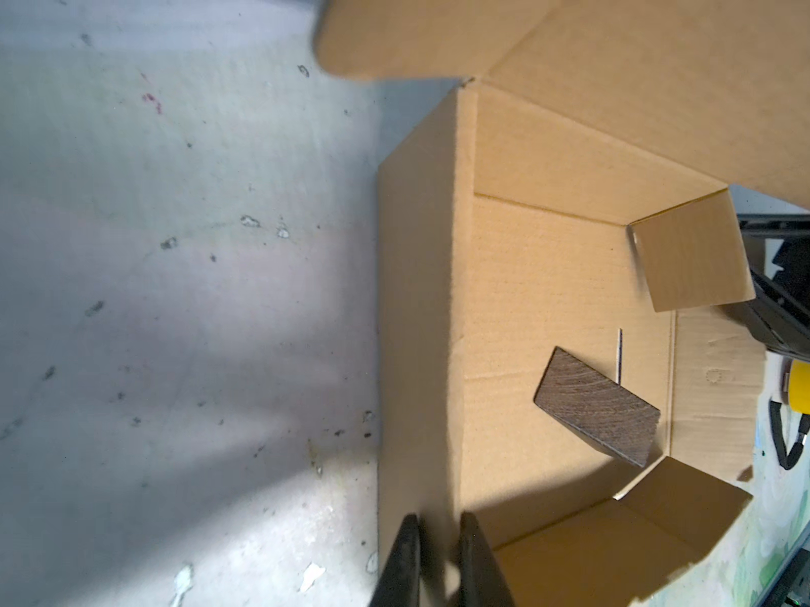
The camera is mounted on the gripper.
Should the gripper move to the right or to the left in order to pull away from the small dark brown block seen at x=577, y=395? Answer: Left.
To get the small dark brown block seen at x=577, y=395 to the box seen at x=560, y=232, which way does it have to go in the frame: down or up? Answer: Up.
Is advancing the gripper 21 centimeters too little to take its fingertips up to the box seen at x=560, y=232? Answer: No.
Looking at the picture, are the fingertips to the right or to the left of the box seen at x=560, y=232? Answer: Left.
